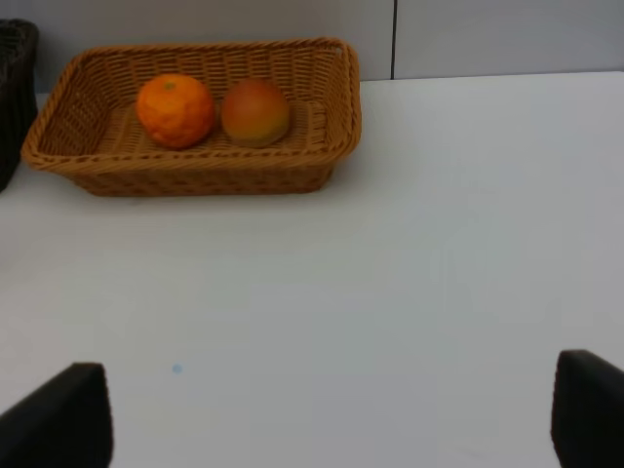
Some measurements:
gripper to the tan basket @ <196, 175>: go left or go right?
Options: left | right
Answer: left
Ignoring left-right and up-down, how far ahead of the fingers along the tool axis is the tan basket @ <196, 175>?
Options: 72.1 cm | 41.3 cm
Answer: 41.3 cm
